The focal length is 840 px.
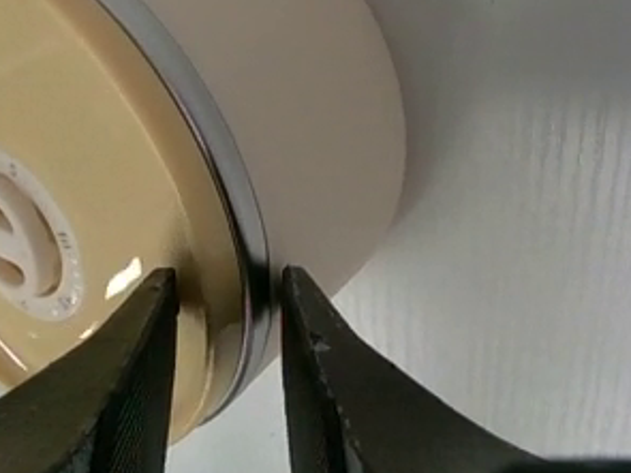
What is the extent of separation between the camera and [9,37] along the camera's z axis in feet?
0.463

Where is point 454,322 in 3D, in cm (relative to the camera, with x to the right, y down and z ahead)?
(3.3, 2.0, 21.0)

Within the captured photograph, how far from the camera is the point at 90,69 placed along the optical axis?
13.2 cm

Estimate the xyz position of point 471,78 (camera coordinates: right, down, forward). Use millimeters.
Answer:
(32, -33, 174)

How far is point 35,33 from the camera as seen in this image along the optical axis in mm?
136

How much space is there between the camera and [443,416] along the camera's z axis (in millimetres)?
89

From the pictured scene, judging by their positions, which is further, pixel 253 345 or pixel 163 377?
pixel 253 345

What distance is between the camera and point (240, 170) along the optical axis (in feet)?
0.453

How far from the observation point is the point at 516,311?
198mm

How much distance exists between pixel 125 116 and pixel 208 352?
4.5cm

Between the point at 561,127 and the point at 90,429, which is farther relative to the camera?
the point at 561,127

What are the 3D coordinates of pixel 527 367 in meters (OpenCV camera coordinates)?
(0.049, 0.030, 0.204)

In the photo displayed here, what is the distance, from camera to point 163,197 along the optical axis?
13.7 centimetres

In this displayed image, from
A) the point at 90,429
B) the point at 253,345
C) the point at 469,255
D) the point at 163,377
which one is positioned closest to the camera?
the point at 90,429

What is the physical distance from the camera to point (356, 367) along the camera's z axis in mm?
101

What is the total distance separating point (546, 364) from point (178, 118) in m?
0.112

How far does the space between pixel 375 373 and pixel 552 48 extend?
0.296 feet

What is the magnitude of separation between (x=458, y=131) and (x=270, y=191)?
5.6 centimetres

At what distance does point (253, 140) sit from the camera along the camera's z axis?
141 mm

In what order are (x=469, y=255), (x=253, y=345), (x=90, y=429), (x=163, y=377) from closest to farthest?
(x=90, y=429), (x=163, y=377), (x=253, y=345), (x=469, y=255)

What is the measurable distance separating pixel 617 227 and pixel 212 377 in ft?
0.283

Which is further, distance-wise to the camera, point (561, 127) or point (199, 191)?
point (561, 127)

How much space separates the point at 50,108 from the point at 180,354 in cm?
5.0
